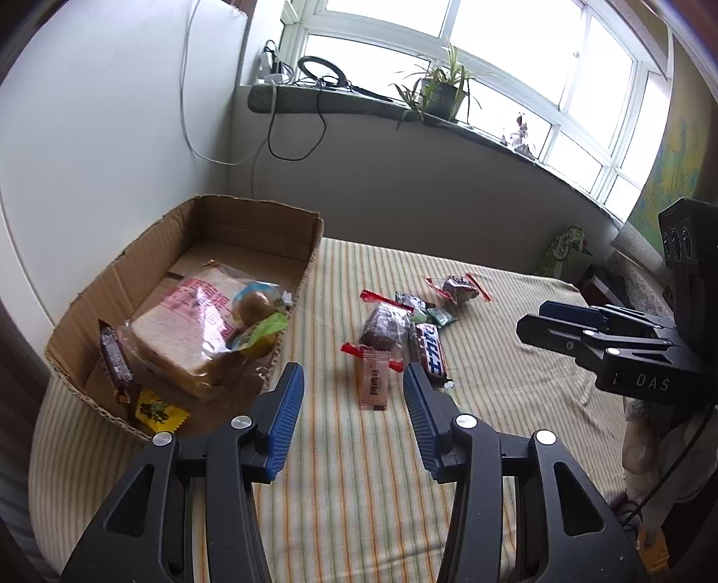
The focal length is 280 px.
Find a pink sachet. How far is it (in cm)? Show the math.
Pixel: (374, 386)
Opposite edges: (372, 409), (375, 350)
Span in pixels = sqrt((375 - 372)^2 + (409 - 350)^2) = 59 px
True span: about 4.8 cm
Distance from the camera = focal length * true span / span in pixels = 280 * 4.8 / 59 = 22.8 cm
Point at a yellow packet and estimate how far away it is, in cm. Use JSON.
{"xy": [157, 411], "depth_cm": 14.3}
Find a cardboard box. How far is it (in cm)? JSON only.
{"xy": [251, 220], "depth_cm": 29.9}
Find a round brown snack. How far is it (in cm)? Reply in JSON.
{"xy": [255, 306], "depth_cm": 18.6}
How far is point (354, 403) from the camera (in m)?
0.208
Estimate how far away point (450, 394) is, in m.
0.234
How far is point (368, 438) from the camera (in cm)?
18.6
